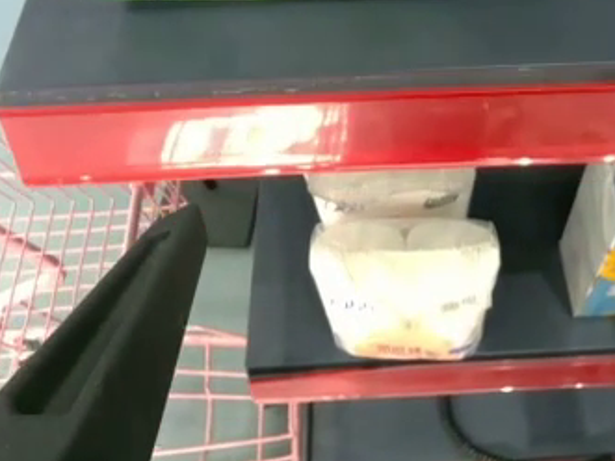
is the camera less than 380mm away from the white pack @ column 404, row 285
No.
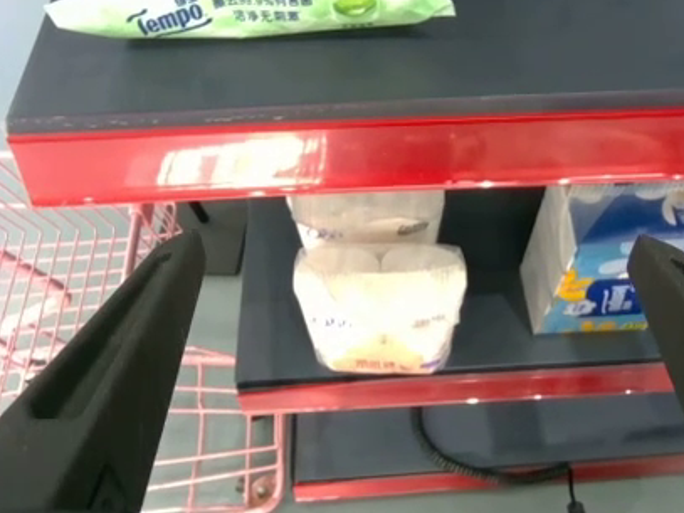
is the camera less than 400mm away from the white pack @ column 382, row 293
No.
